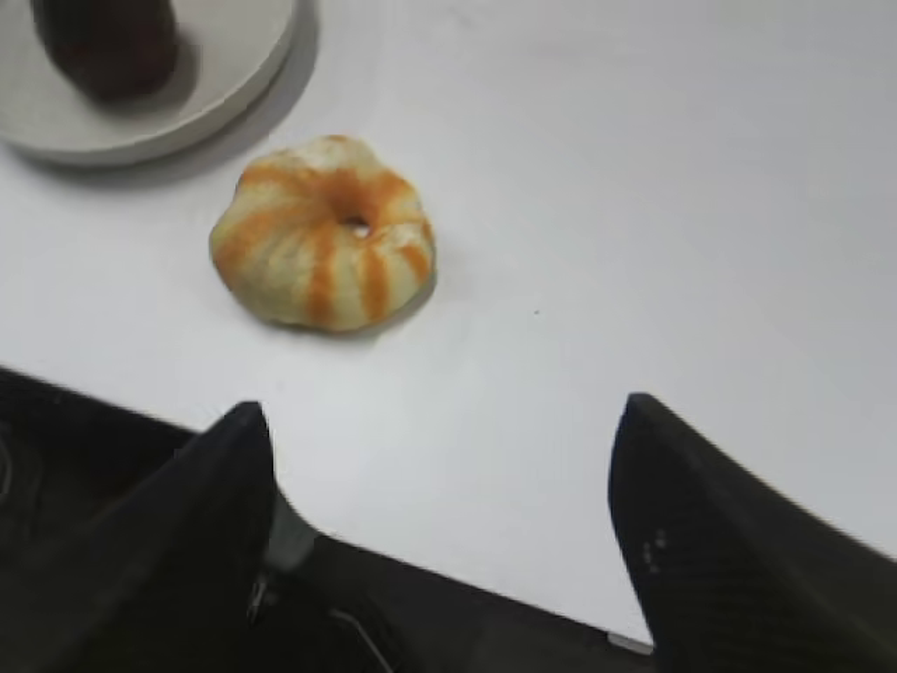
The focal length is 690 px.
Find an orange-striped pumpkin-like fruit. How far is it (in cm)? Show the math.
Position in the image: (325, 232)
Edge pixels: (222, 279), (421, 203)
Size in pixels = sqrt((421 - 222)**2 + (279 - 203)**2) = 213 px
Physical size ~ 10.5 cm
Depth = focal length * physical size / size in pixels = 690 * 10.5 / 213 = 34.0 cm
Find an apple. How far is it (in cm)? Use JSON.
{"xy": [105, 44], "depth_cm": 35.6}
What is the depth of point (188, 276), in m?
0.360
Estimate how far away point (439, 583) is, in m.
0.304
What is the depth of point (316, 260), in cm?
31.2
